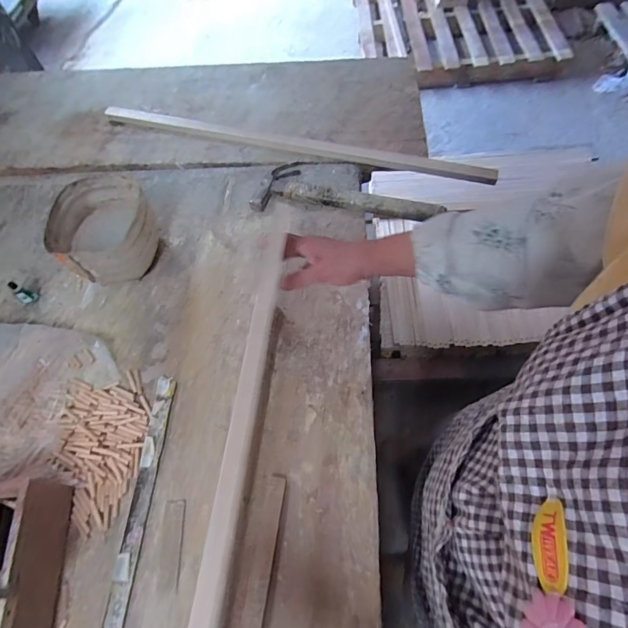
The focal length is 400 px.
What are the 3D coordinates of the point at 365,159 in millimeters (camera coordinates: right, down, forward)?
(102, -309, 809)

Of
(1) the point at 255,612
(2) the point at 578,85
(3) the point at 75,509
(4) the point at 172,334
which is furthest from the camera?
(2) the point at 578,85

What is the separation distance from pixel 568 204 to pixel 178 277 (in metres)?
0.565

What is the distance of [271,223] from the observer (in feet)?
2.396

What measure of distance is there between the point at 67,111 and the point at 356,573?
1.067 meters

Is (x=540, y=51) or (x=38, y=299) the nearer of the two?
(x=38, y=299)

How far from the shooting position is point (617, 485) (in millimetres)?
187

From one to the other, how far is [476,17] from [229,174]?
2.256m

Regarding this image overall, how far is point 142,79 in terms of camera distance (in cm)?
96.3

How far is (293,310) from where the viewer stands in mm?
639

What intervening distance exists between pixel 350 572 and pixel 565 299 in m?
0.388

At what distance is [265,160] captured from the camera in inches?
32.72

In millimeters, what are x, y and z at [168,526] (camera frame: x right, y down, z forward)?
(-182, 266, 506)

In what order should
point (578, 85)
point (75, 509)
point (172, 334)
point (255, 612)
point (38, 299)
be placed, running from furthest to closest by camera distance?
1. point (578, 85)
2. point (38, 299)
3. point (172, 334)
4. point (75, 509)
5. point (255, 612)

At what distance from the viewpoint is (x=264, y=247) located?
70.5 cm

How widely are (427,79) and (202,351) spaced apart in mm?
2117

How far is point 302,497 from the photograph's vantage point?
51.0 cm

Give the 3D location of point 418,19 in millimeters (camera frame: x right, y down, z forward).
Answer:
(585, -1646, 2259)

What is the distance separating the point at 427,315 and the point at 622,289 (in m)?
0.985

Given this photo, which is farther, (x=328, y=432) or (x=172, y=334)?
(x=172, y=334)

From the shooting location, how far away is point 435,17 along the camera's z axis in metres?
2.318

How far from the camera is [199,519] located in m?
0.508

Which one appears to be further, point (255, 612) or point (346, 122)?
point (346, 122)
